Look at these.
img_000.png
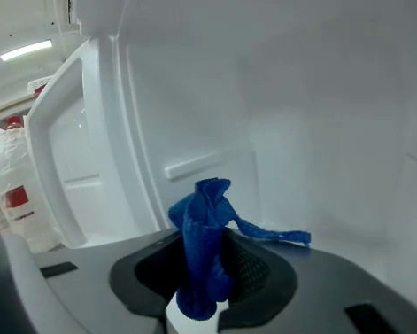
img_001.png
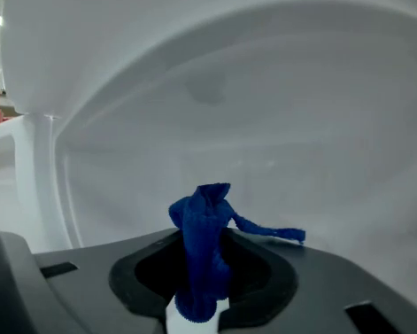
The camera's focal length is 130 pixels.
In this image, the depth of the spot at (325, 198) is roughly 13.6 centimeters.
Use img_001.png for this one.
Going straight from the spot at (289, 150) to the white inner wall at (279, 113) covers 4.6 centimeters.
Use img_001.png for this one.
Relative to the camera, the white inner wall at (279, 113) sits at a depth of 14.4 centimeters.
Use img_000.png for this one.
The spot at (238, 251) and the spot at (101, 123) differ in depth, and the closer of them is the spot at (238, 251).
